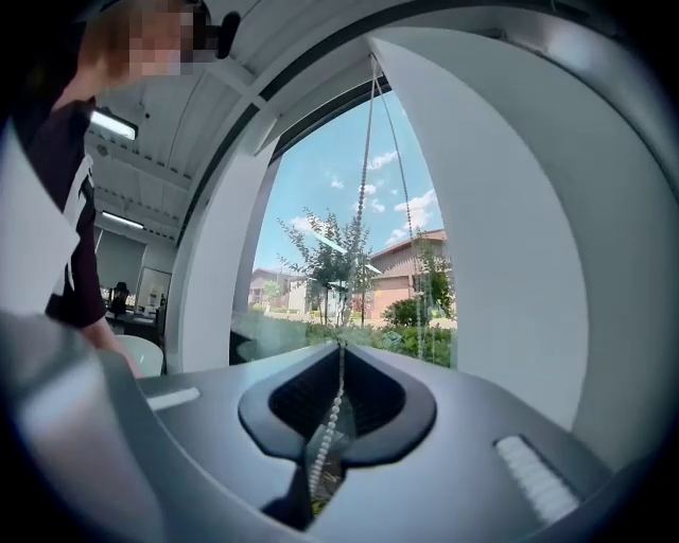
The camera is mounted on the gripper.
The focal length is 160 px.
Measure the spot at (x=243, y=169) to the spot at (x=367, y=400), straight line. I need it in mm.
about 1016 millimeters
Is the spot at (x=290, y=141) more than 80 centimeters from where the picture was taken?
yes
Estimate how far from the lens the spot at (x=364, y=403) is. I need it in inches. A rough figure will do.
about 3 inches
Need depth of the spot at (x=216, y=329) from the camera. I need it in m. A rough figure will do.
about 0.52 meters
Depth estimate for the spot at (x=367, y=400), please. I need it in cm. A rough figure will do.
about 7 centimeters
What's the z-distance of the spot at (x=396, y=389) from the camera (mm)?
about 60 millimeters
